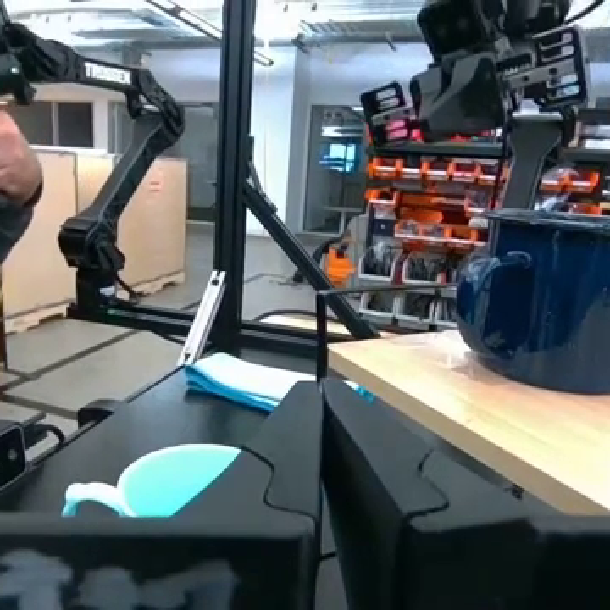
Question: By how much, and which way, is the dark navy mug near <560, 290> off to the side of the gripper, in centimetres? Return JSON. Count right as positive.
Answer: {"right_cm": 14.3}

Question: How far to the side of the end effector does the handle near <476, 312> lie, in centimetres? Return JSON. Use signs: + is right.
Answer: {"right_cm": 10.4}

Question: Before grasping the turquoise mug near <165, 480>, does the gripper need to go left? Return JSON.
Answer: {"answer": true}

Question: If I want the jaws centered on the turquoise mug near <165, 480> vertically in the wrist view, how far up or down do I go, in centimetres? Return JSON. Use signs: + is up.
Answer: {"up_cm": -14.2}

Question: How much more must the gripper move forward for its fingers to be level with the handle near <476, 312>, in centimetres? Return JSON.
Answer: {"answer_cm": 18.1}

